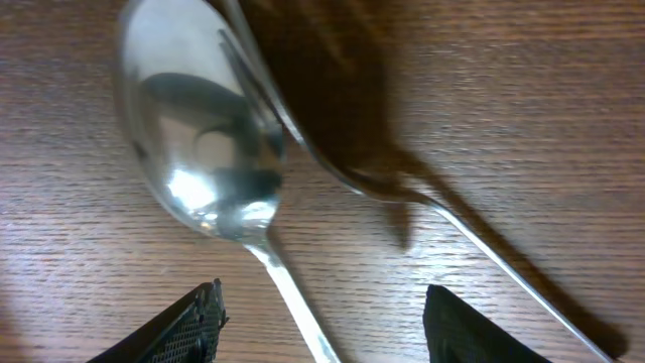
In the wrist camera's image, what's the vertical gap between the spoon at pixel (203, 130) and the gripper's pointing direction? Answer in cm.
Up: 4.8 centimetres

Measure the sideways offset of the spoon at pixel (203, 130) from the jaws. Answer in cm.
Left: 2.9 centimetres

